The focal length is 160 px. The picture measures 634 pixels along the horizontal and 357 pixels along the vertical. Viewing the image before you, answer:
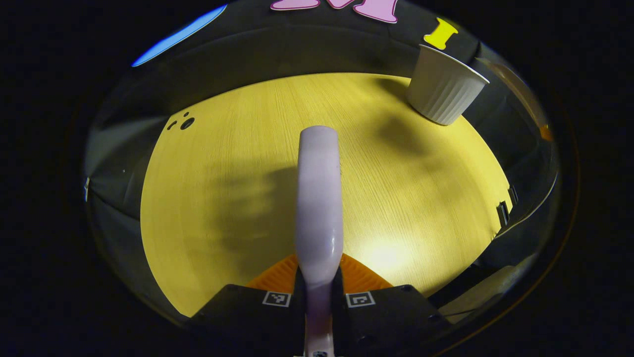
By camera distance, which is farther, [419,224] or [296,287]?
[419,224]

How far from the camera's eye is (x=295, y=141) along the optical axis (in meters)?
0.235

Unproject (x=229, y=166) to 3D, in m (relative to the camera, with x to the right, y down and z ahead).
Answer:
(-0.134, -0.027, 0.217)

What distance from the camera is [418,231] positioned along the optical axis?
0.581 feet

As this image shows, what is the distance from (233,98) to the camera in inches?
11.15

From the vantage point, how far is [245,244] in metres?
0.173

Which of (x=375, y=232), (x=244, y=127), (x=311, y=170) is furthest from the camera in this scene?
(x=244, y=127)

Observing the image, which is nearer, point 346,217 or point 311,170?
point 311,170

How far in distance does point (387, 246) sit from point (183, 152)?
39.5cm

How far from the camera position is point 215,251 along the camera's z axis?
166 millimetres

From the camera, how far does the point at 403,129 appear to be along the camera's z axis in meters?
0.254

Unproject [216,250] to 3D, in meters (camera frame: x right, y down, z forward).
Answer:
(-0.136, 0.106, 0.167)

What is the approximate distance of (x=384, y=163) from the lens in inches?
8.72

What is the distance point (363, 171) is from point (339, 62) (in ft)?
1.131

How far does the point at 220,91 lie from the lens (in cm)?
28.8

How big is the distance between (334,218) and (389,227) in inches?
4.63

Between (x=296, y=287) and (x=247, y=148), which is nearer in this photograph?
(x=296, y=287)

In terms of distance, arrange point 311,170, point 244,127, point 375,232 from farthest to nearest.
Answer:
point 244,127 > point 375,232 > point 311,170

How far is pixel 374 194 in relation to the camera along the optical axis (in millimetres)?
202

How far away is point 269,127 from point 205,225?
20.5cm

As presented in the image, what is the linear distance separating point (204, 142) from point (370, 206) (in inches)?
12.09

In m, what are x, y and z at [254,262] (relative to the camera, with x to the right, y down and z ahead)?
(-0.077, 0.115, 0.164)

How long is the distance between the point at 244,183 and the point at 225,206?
4.7 cm
